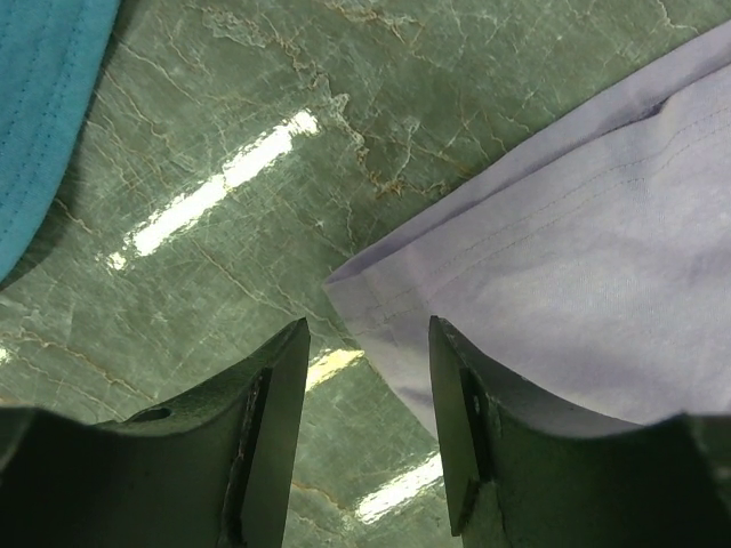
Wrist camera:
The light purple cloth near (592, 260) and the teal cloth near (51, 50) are 0.193m apart.
